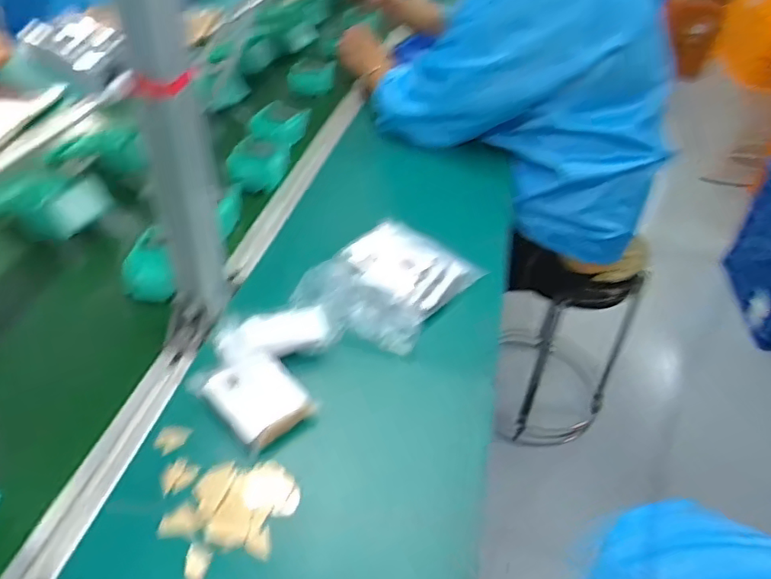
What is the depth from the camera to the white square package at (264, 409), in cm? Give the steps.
Edge pixels: (226, 366), (285, 433)
Physical span across the view ≈ 8.3 cm
Apparent span = √((285 − 226)² + (433 − 366)²) = 89 px
Focal length ≈ 590 px
Distance = focal length × physical span / apparent span = 590 × 8.3 / 89 = 55.0 cm
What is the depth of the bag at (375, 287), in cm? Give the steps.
Edge pixels: (290, 303), (484, 272)
Physical span across the view ≈ 22.3 cm
Apparent span = √((484 − 290)² + (303 − 272)²) = 196 px
Distance = focal length × physical span / apparent span = 590 × 22.3 / 196 = 67.1 cm
